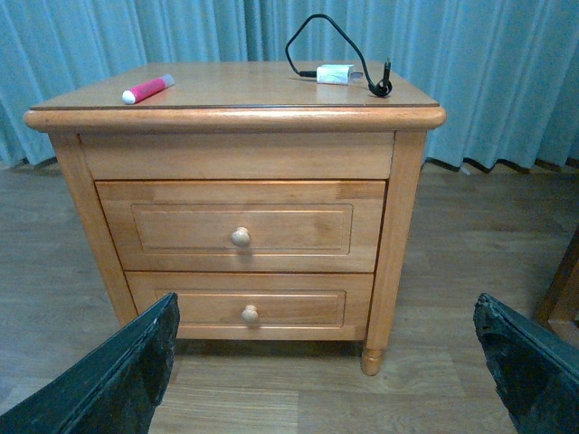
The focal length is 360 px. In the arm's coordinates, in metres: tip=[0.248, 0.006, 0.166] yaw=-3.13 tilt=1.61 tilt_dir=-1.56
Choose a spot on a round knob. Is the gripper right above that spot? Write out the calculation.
Round knob: pixel (240, 236)
Where the gripper would land: below the image
Offset right in the image ~ -0.080 m
Offset up in the image ~ 0.330 m
Image right, in the arm's axes = (cos(yaw), sin(yaw)) = (cos(-3.13), sin(-3.13)) = (-1.000, -0.012)
Image up, in the arm's axes = (-sin(yaw), cos(yaw)) = (0.012, -1.000)
Move = offset right * image right + offset up * image up = -0.080 * (-1.000, -0.012) + 0.330 * (0.012, -1.000) = (0.084, -0.329) m
Goal = tip + move = (0.248, 0.006) + (0.084, -0.329) = (0.332, -0.323) m
Distance to move = sqrt(0.084**2 + (-0.329)**2) = 0.340 m
Lined up (within 0.02 m)? 0.340 >= 0.02, so no
